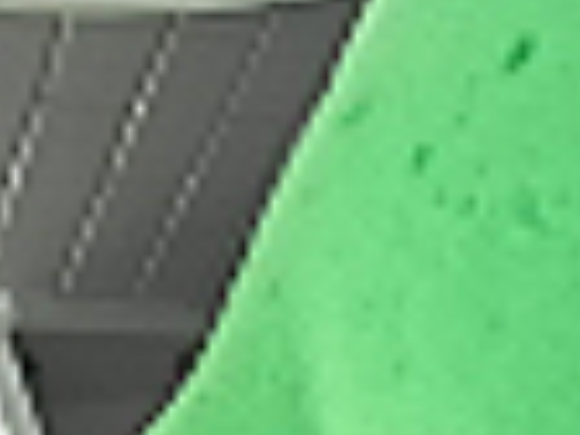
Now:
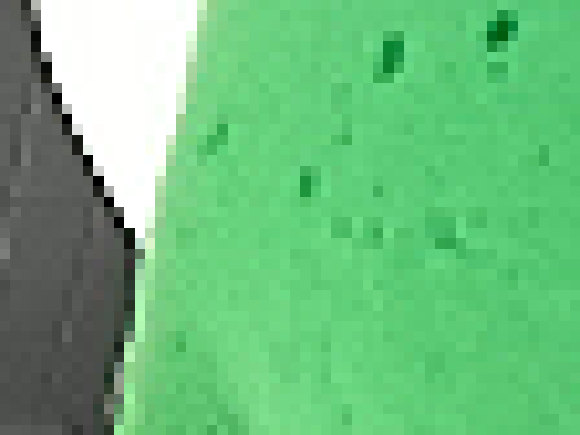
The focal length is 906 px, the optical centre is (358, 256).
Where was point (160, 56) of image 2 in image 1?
hidden
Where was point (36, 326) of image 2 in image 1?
[214, 225]
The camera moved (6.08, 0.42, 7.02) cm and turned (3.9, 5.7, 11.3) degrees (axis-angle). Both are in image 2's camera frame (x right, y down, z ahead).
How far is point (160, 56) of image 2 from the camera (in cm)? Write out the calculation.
Same point in image 1: hidden, so can't triangulate
Depth by eye ≈ 22.1 cm
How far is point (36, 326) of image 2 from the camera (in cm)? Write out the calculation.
Same point in image 1: (214, 225)
Lens distortion: small
With the camera's turn undone = (214, 225) rotated by (-3.9, -5.7, -11.3) degrees = (123, 325)
Disparity in x = 123 - 36 = 87 px
Pixels from centre = 123 - 358 = -235 px
Depth = (focal length × move right - pixels from centre × move ahead) / disparity = (906 × 6.08 - (-235) × 7.02) / 87 = (5508.48 - (-1649.7)) / 87 = 7158.18 / 87 = 82.3 cm
